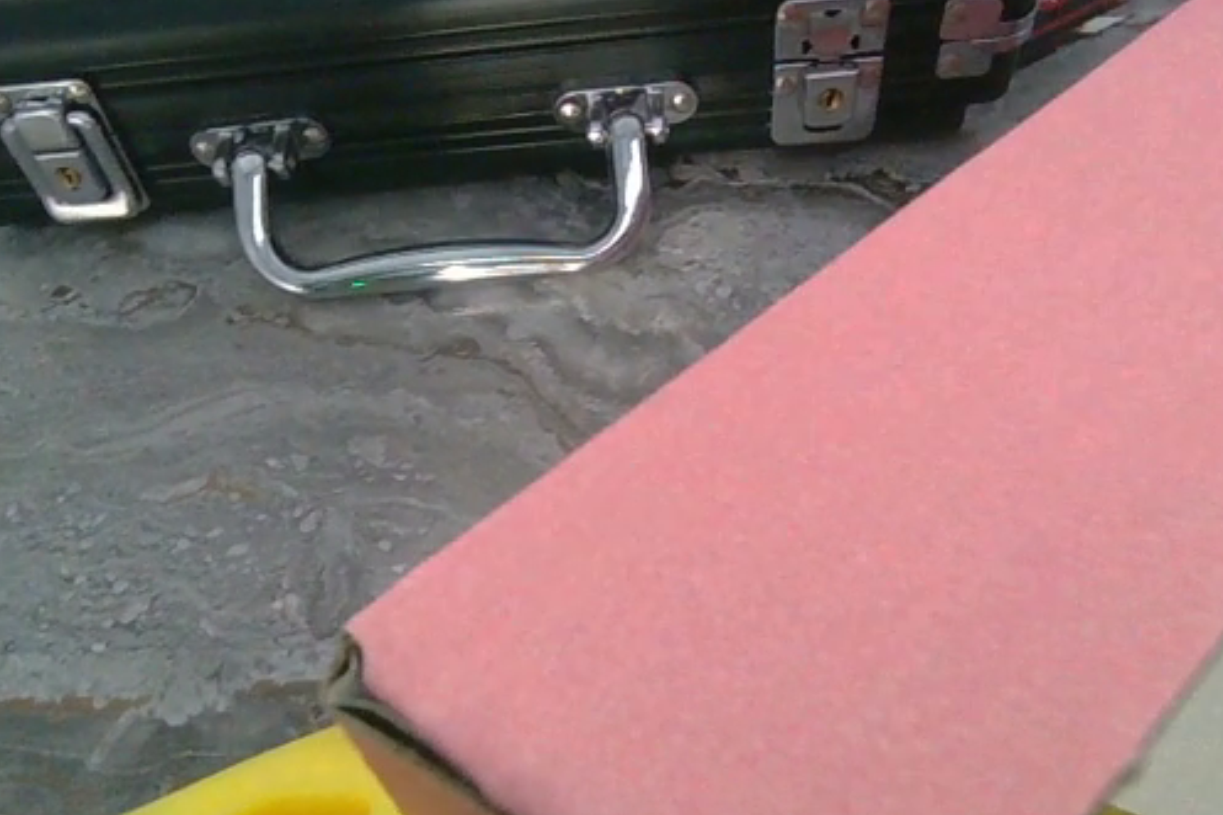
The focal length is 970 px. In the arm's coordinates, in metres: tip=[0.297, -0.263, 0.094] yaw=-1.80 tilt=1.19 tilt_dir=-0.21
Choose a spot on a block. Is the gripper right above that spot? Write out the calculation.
Block: at (773, 693)
Spot straight below the gripper: (616, 749)
Error right in the image ~ 0.011 m
Error up in the image ~ -0.012 m, ignoring height (the point only appears above the landing spot because of the viewpoint)
Image right, in the arm's axes = (cos(yaw), sin(yaw)) = (cos(-1.80), sin(-1.80)) = (-0.227, -0.974)
Image up, in the arm's axes = (-sin(yaw), cos(yaw)) = (0.974, -0.227)
Move = error right * image right + error up * image up = 0.011 * (-0.227, -0.974) + (-0.012) * (0.974, -0.227) = (-0.014, -0.008) m
New position = tip + move = (0.297, -0.263) + (-0.014, -0.008) = (0.283, -0.271) m
Distance to move = sqrt((-0.014)**2 + (-0.008)**2) = 0.016 m
Lined up (within 0.02 m)? 0.016 < 0.02, so yes
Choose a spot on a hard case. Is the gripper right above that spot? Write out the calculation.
Hard case: at (188, 1)
Spot straight below the gripper: (616, 749)
Error right in the image ~ -0.103 m
Error up in the image ~ 0.185 m
Image right, in the arm's axes = (cos(yaw), sin(yaw)) = (cos(-1.80), sin(-1.80)) = (-0.227, -0.974)
Image up, in the arm's axes = (-sin(yaw), cos(yaw)) = (0.974, -0.227)
Move = error right * image right + error up * image up = -0.103 * (-0.227, -0.974) + 0.185 * (0.974, -0.227) = (0.204, 0.058) m
New position = tip + move = (0.297, -0.263) + (0.204, 0.058) = (0.501, -0.205) m
Distance to move = sqrt(0.204**2 + 0.058**2) = 0.212 m
Lined up (within 0.02 m)? 0.212 >= 0.02, so no
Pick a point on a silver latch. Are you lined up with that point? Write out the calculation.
Silver latch: at (57, 136)
Spot straight below the gripper: (616, 749)
Error right in the image ~ -0.141 m
Error up in the image ~ 0.169 m
Image right, in the arm's axes = (cos(yaw), sin(yaw)) = (cos(-1.80), sin(-1.80)) = (-0.227, -0.974)
Image up, in the arm's axes = (-sin(yaw), cos(yaw)) = (0.974, -0.227)
Move = error right * image right + error up * image up = -0.141 * (-0.227, -0.974) + 0.169 * (0.974, -0.227) = (0.197, 0.099) m
New position = tip + move = (0.297, -0.263) + (0.197, 0.099) = (0.494, -0.164) m
Distance to move = sqrt(0.197**2 + 0.099**2) = 0.220 m
Lined up (within 0.02 m)? 0.220 >= 0.02, so no
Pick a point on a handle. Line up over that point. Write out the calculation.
Handle: at (621, 119)
Spot straight below the gripper: (616, 749)
Error right in the image ~ -0.001 m
Error up in the image ~ 0.171 m
Image right, in the arm's axes = (cos(yaw), sin(yaw)) = (cos(-1.80), sin(-1.80)) = (-0.227, -0.974)
Image up, in the arm's axes = (-sin(yaw), cos(yaw)) = (0.974, -0.227)
Move = error right * image right + error up * image up = -0.001 * (-0.227, -0.974) + 0.171 * (0.974, -0.227) = (0.167, -0.038) m
New position = tip + move = (0.297, -0.263) + (0.167, -0.038) = (0.464, -0.301) m
Distance to move = sqrt(0.167**2 + (-0.038)**2) = 0.171 m
Lined up before moving (within 0.02 m)? 0.171 >= 0.02, so no
